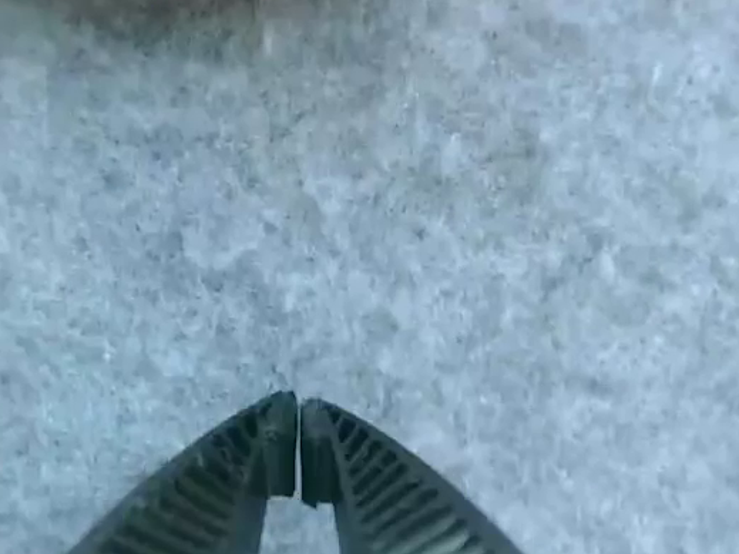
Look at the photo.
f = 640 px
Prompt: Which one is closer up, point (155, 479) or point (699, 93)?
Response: point (155, 479)

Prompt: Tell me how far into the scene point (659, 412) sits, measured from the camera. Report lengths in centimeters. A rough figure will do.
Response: 14

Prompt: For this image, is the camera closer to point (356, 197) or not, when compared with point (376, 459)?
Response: No

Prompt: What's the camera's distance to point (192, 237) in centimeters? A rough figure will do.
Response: 15

